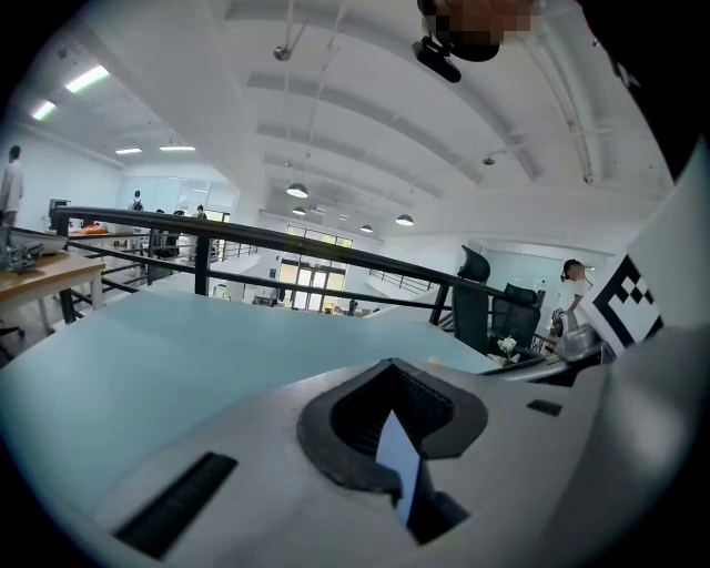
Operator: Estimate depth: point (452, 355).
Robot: Depth: 19.1 in.
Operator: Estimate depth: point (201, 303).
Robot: Depth: 16.7 in.
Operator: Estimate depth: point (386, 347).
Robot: Depth: 18.7 in.
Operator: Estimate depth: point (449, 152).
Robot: Depth: 118.2 in.
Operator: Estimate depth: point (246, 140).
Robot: Depth: 118.0 in.
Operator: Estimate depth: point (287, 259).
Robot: Depth: 263.8 in.
